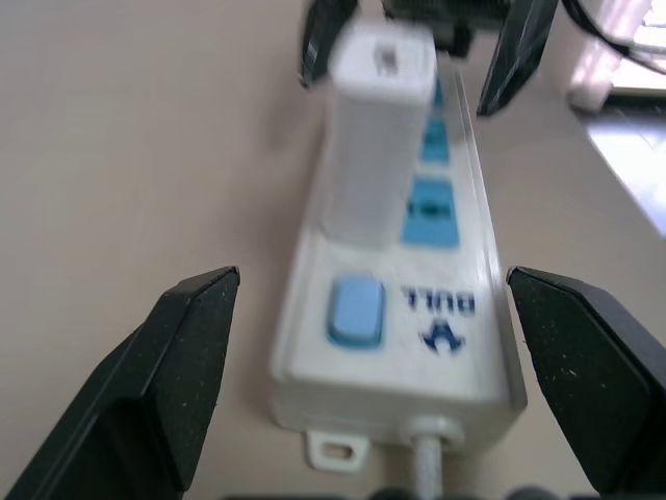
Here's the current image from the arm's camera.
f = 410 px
3 cm wide hole, the pale blue switch at (357,299) pass or not
A: No
B: Yes
B

What's the z-distance of the pale blue switch at (357,299) from the camera?
A: 18.5 cm
B: 9.8 cm
B

